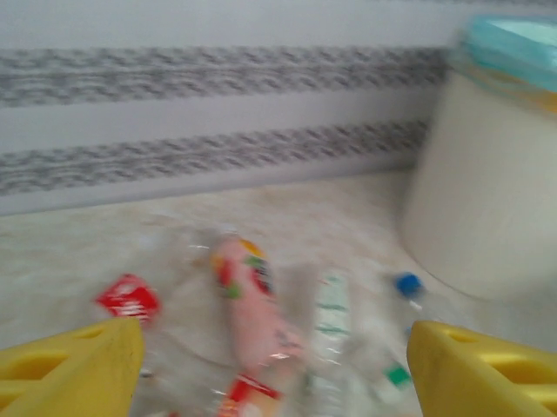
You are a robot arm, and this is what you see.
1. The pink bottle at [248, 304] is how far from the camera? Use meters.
Looks like 0.367 m.
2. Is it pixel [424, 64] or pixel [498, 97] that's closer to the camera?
Pixel [498, 97] is closest.
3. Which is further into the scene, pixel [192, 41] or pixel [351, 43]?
My answer is pixel [351, 43].
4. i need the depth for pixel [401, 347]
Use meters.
The depth is 0.408 m.
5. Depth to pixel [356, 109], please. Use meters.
Estimated at 0.600 m.
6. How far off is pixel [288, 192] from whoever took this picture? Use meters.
Roughly 0.620 m from the viewpoint.
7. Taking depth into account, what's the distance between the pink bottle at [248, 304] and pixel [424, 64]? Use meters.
Roughly 0.504 m in a straight line.
